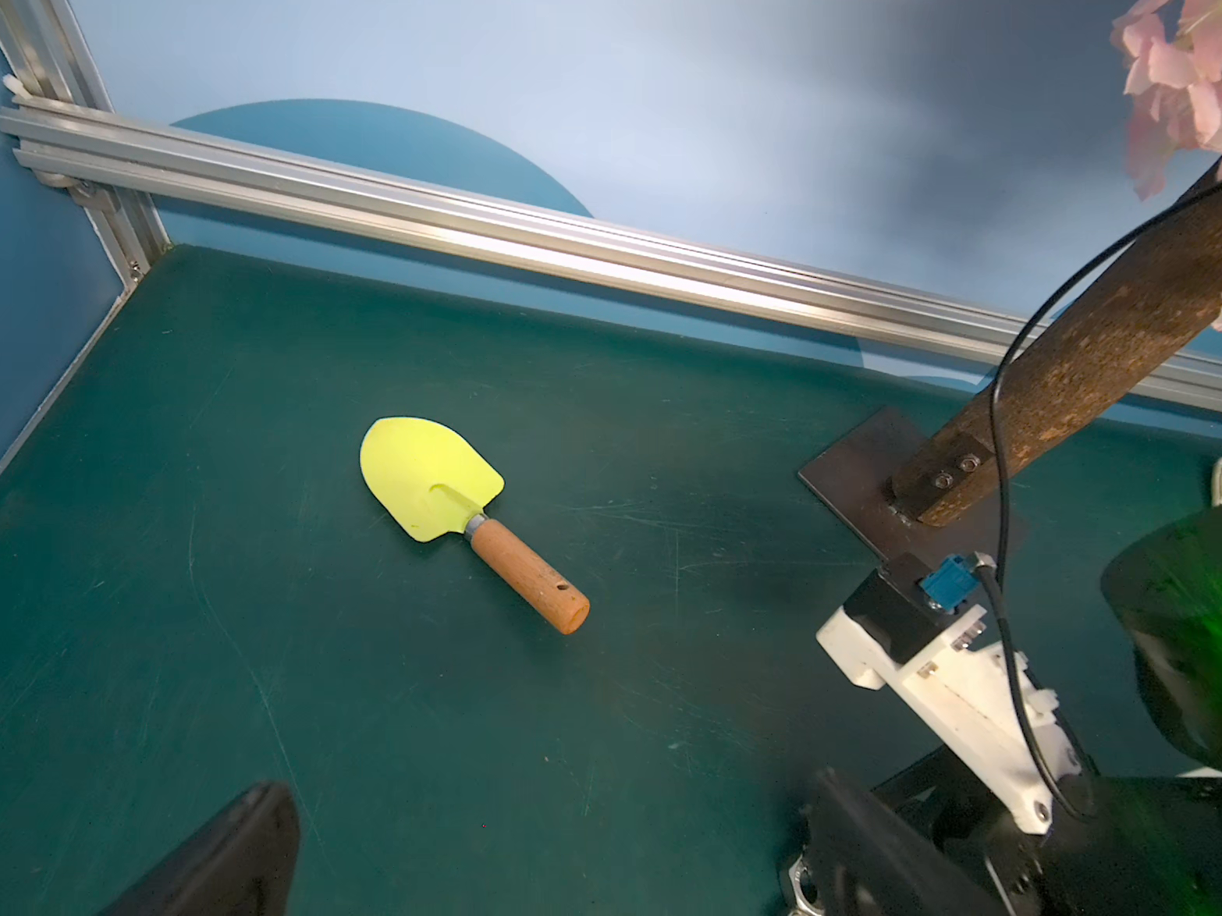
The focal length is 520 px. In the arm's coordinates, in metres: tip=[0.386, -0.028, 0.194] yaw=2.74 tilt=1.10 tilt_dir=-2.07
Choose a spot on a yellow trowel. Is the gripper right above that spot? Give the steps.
Yellow trowel: pixel (437, 487)
Where the gripper would land: (478, 845)
Gap right in the image ≈ -0.040 m
Gap up in the image ≈ 0.179 m
Image right, in the arm's axes = (cos(yaw), sin(yaw)) = (cos(2.74), sin(2.74)) = (-0.920, 0.391)
Image up, in the arm's axes = (-sin(yaw), cos(yaw)) = (-0.391, -0.920)
Move = gap right · image right + gap up · image up = -0.040 · (-0.920, 0.391) + 0.179 · (-0.391, -0.920) = (-0.033, -0.180) m
Target = tip + move = (0.386, -0.028) + (-0.033, -0.180) = (0.353, -0.208) m
Distance to move = √((-0.033)² + (-0.180)²) = 0.183 m
Lined up (within 0.02 m)? 0.183 ≥ 0.02, so no
